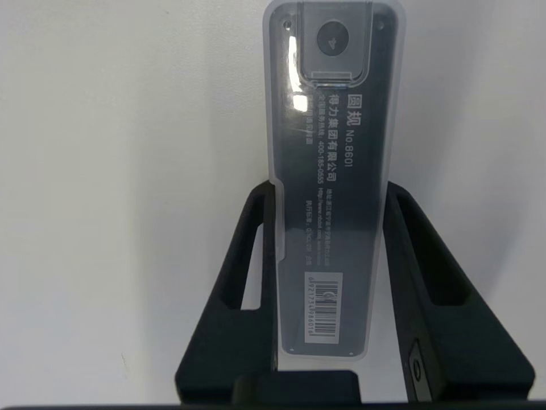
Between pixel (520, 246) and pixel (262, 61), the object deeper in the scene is pixel (520, 246).
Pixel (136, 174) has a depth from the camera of 140 mm.
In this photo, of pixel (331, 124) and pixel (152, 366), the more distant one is pixel (152, 366).
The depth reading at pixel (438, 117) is 118 mm.
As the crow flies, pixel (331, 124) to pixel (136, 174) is 78 mm.
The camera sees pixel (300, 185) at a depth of 111 mm.
